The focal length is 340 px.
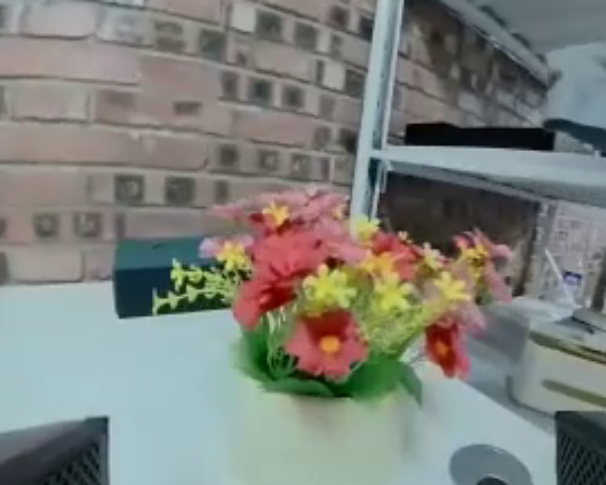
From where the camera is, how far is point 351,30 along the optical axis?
611mm

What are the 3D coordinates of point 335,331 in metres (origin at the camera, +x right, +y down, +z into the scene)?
(0.013, 0.038, 0.139)

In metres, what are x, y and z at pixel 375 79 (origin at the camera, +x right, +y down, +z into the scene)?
(0.131, -0.309, 0.597)

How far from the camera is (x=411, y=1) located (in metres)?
0.65

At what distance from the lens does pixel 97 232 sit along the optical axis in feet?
1.62

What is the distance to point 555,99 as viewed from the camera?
0.590 feet

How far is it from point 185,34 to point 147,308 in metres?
0.41

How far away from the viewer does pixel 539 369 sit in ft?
1.43

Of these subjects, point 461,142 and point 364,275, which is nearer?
point 364,275

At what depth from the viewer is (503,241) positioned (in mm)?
1027

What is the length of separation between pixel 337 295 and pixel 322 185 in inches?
21.67

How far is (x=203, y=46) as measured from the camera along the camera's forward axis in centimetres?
50.3

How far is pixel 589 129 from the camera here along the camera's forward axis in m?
0.17

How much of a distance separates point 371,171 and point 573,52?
0.46 m

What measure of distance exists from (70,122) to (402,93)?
63.2 cm

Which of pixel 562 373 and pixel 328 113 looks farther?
pixel 328 113

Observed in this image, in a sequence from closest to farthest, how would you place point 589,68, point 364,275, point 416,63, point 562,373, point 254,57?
point 364,275
point 589,68
point 562,373
point 254,57
point 416,63

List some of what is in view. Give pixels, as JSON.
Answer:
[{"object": "pot", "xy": [313, 441]}]
